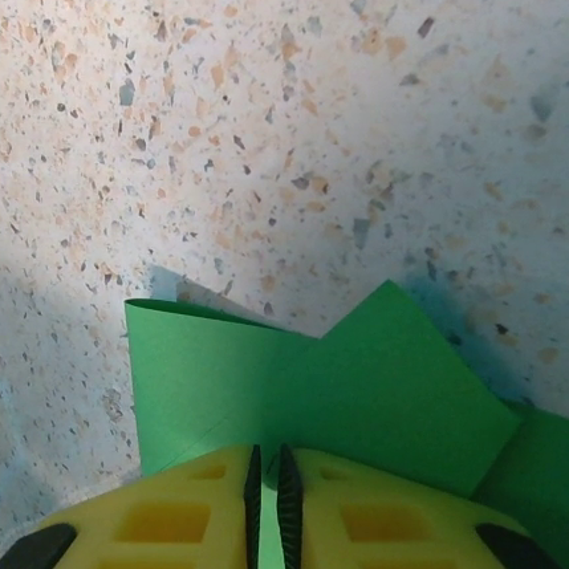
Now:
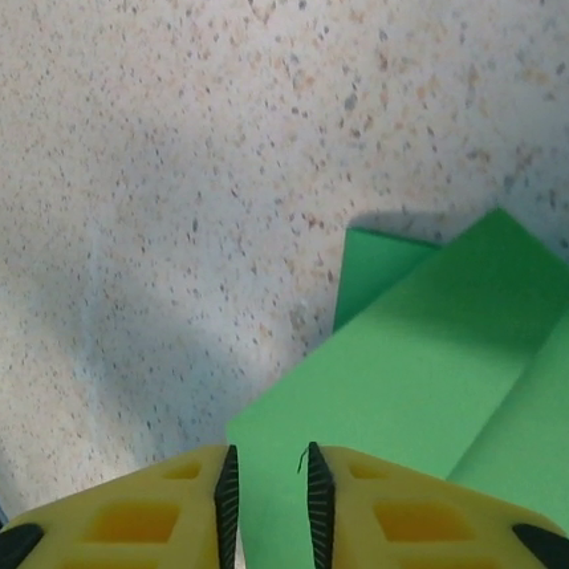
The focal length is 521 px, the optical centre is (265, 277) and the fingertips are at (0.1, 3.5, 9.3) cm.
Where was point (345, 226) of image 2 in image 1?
[147, 282]
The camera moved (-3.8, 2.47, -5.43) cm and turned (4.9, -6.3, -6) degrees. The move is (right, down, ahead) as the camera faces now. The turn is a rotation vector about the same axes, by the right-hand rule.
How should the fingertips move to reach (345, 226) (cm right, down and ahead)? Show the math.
Match in image 1: (147, 282)
Lens distortion: small
Without the rotation = (147, 282) rotated by (-4.9, 6.3, 6) degrees = (203, 317)
Parallax in x = 203 - 345 = -142 px
Pixels from centre = 203 - 265 = -62 px
Depth = (focal length * move right - pixels from centre * move ahead) / parallax = (521 * (-3.8) - (-62) * (-5.43)) / (-142) = (-1979.8 - 336.66) / (-142) = -2316.46 / (-142) = 16.3 cm
Right of the camera = (x - centre x) * depth / focal length = (345 - 265) * 16.3 / 521 = 2.5 cm
Down from the camera = (y - centre y) * depth / focal length = (226 - 277) * 16.3 / 521 = -1.6 cm
From the fingertips = (right, down, depth) - fingertips = (2.5, -1.6, 16.3) - (0.1, 3.5, 9.3) = (2.4, -5.1, 7.0) cm
Between the fingers? no
